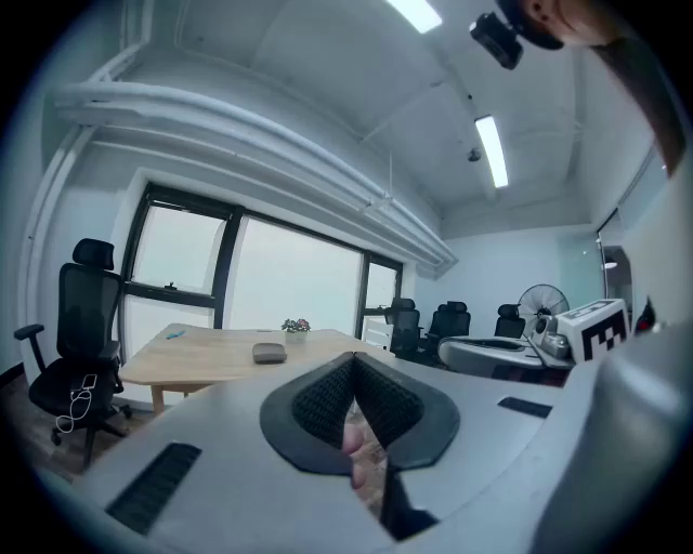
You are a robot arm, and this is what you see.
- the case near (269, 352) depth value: 70 centimetres
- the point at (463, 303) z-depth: 214 centimetres
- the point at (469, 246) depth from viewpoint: 280 centimetres
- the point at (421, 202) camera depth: 276 centimetres
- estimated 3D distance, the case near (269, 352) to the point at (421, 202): 321 centimetres
